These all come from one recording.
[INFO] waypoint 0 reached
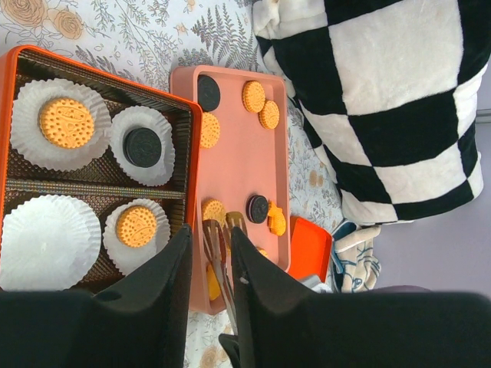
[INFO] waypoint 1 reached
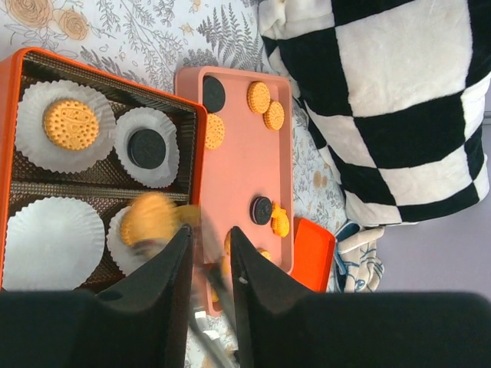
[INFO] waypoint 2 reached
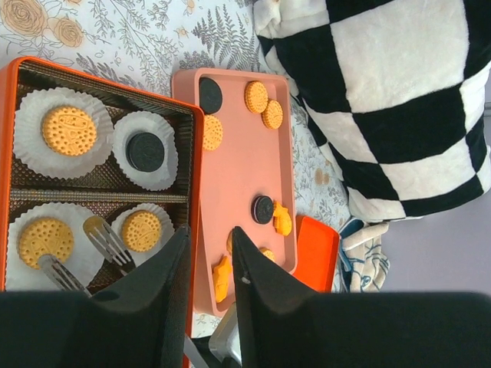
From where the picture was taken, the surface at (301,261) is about 70 centimetres away.
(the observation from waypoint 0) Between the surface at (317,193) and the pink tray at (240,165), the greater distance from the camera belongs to the surface at (317,193).
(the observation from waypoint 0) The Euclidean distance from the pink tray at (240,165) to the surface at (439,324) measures 48 centimetres.
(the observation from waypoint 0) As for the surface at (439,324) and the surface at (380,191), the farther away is the surface at (380,191).
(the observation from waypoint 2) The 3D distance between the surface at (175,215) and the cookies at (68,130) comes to 15 centimetres.
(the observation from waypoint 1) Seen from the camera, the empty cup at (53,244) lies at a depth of 29 centimetres.
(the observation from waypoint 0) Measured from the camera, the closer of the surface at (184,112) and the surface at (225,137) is the surface at (184,112).
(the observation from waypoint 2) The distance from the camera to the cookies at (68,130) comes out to 30 centimetres.
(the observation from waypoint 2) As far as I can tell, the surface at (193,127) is 39 centimetres from the camera.
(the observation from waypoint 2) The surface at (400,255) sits 91 centimetres from the camera.
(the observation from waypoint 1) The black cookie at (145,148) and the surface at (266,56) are 31 centimetres apart.
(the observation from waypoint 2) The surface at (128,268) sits 35 centimetres from the camera.
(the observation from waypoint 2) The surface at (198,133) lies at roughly 39 centimetres from the camera.
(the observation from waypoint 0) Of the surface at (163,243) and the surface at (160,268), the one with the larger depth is the surface at (163,243).
